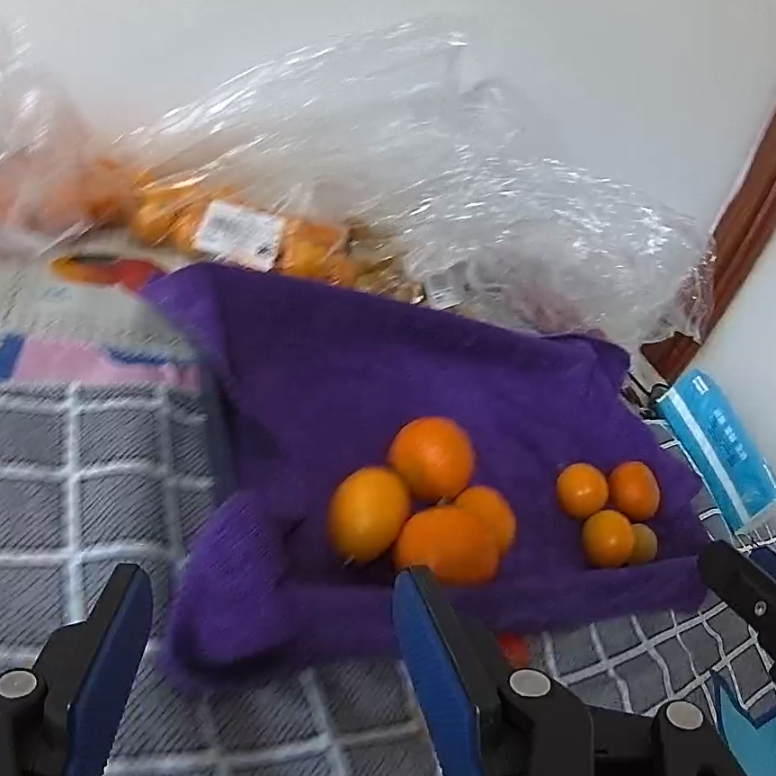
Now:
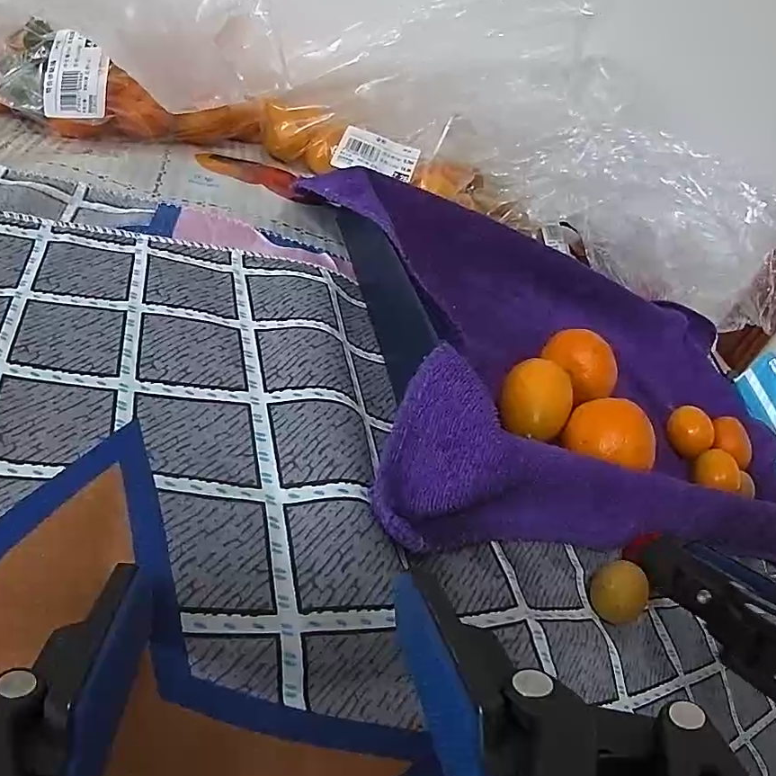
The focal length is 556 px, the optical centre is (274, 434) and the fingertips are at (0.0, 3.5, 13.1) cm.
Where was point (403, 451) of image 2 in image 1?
[188, 612]
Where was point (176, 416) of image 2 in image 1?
out of view
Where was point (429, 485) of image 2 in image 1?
[214, 642]
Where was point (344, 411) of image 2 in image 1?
[151, 560]
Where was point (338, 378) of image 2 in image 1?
[149, 525]
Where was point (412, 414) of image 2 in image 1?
[195, 576]
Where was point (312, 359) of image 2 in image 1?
[125, 507]
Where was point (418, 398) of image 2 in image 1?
[201, 559]
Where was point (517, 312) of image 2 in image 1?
[386, 387]
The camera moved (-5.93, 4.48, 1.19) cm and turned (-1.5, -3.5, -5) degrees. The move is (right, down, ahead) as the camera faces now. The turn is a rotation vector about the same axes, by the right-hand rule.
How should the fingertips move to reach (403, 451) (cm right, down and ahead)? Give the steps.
Match in image 1: (188, 612)
Lens distortion: small
With the camera's turn undone = (188, 612) rotated by (1.5, 3.5, 5) degrees = (209, 588)
Disparity in x = 209 - 403 = -194 px
Pixels from centre = 209 - 274 = -65 px
Depth = (focal length × move right - pixels from centre × move ahead) / disparity = (556 × (-5.93) - (-65) × 1.19) / (-194) = (-3297.08 - (-77.35)) / (-194) = -3219.73 / (-194) = 16.6 cm
Right of the camera = (x - centre x) × depth / focal length = (403 - 274) × 16.6 / 556 = 3.9 cm
Down from the camera = (y - centre y) × depth / focal length = (451 - 434) × 16.6 / 556 = 0.5 cm
From the fingertips = (right, down, depth) - fingertips = (3.9, 0.5, 16.6) - (0.0, 3.5, 13.1) = (3.9, -3.0, 3.5) cm
If I closed now, would that point be between the fingertips? no
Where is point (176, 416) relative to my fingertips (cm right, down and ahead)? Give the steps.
Match in image 1: out of view, so can't triangulate
Depth ≈ 16.6 cm
Right of the camera = (x - centre x) × depth / focal length = (176 - 274) × 16.6 / 556 = -2.9 cm
Down from the camera = (y - centre y) × depth / focal length = (416 - 434) × 16.6 / 556 = -0.5 cm
From the fingertips = (right, down, depth) - fingertips = (-2.9, -0.5, 16.6) - (0.0, 3.5, 13.1) = (-2.9, -4.0, 3.5) cm
If I closed now, would that point be between the fingertips? no
